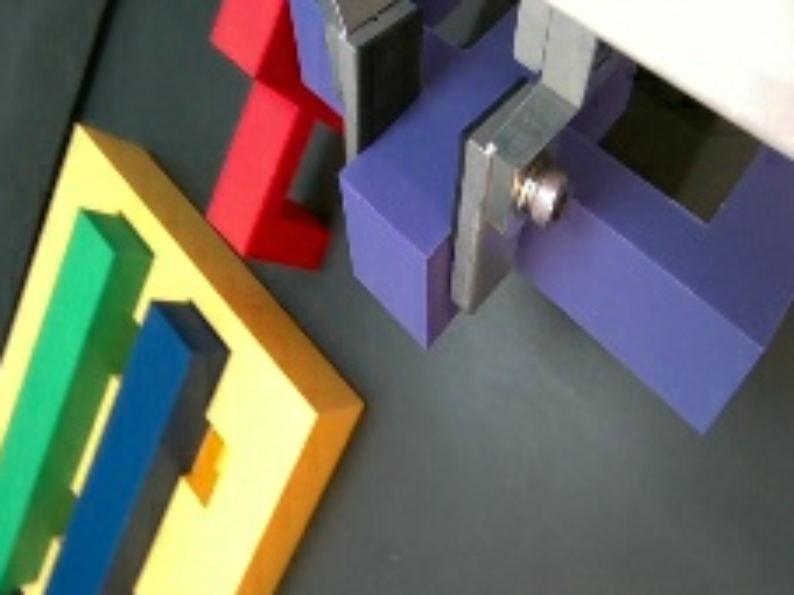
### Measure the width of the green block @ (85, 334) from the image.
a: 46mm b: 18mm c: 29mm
a

